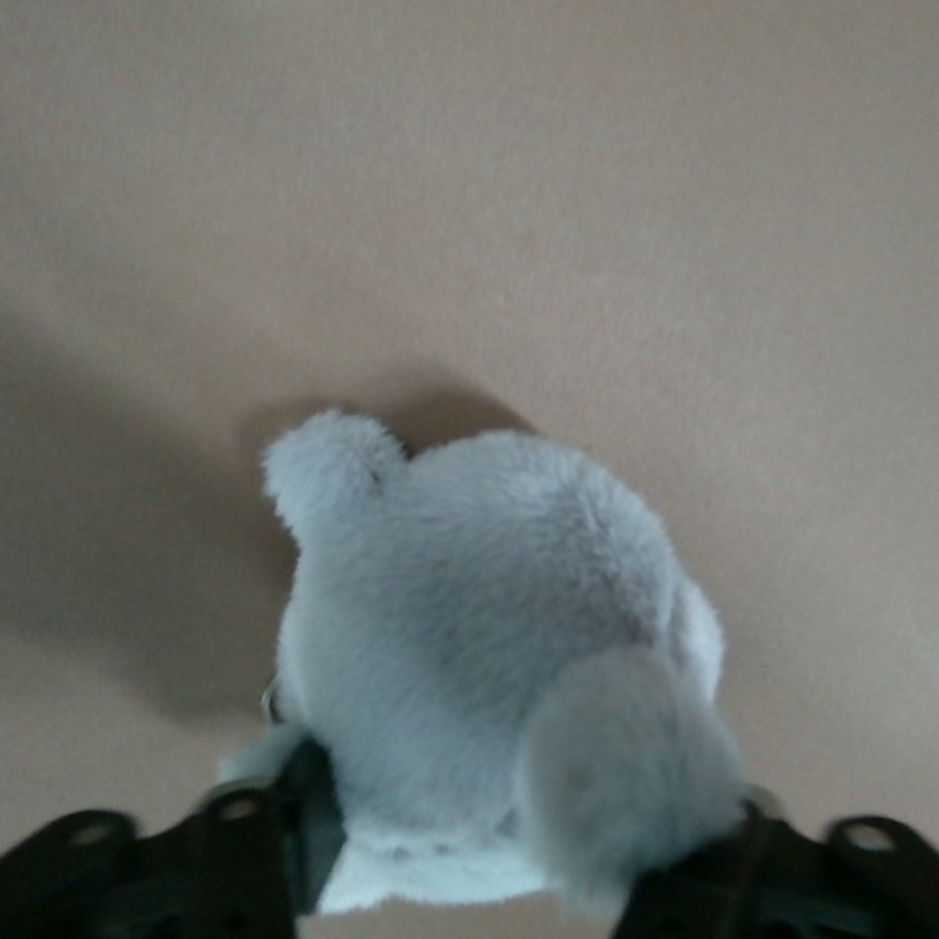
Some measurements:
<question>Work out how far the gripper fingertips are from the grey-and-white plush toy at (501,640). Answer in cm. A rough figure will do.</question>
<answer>5 cm, roughly.</answer>
